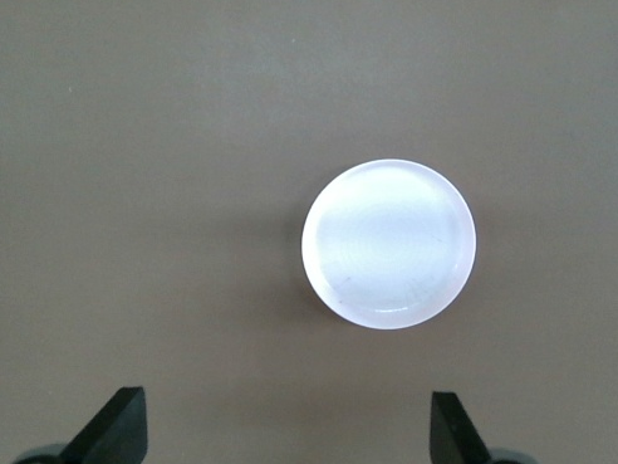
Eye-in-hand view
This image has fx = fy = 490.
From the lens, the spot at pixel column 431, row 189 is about 51.2cm away.
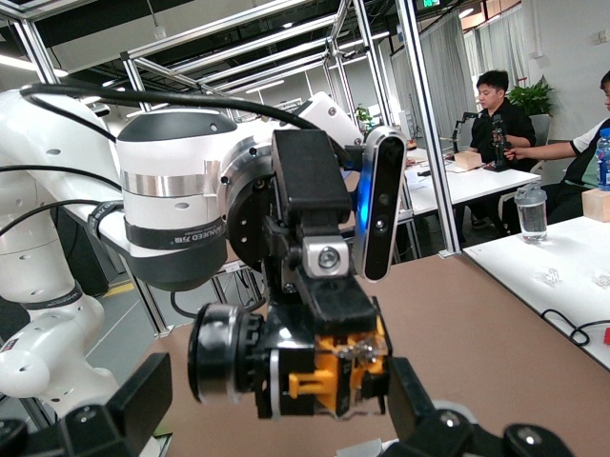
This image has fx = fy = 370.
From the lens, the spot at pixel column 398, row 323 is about 103.1cm away.
